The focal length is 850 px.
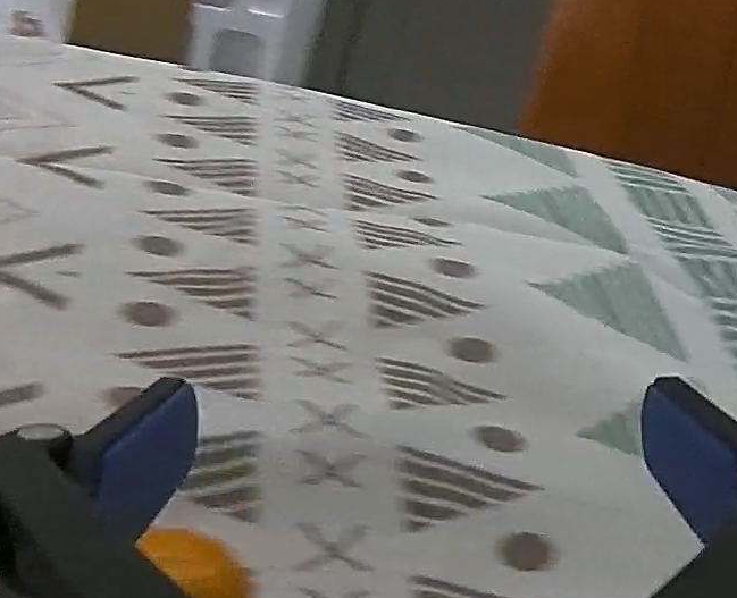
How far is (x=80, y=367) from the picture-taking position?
0.269 metres

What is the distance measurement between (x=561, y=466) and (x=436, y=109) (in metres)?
1.544

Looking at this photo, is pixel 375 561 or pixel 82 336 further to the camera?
pixel 82 336

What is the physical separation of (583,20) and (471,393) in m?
0.451

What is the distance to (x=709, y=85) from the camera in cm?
75.5

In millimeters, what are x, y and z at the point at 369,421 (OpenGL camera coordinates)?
(0, -41, -283)

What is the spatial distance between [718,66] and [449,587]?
2.211ft

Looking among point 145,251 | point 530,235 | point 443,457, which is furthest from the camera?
point 530,235

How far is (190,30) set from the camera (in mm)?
1595

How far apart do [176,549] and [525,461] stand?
13.5 cm

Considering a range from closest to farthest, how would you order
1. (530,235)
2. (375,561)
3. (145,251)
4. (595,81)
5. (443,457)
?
(375,561) → (443,457) → (145,251) → (530,235) → (595,81)

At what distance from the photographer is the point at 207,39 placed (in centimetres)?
161.6

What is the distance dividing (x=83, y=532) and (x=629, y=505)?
241mm

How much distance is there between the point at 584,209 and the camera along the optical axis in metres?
0.453

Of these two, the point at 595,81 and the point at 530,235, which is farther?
the point at 595,81

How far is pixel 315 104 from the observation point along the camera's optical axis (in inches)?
19.09

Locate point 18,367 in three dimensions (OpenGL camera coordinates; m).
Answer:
(-0.114, -0.025, -0.260)

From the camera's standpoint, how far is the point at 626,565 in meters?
0.260

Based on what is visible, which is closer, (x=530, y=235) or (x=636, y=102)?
(x=530, y=235)

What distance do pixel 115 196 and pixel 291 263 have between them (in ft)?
0.278

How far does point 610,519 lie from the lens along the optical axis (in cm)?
27.5

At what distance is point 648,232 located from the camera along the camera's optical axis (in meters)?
0.451

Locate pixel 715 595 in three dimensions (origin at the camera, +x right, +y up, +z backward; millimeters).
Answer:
(30, -27, -67)
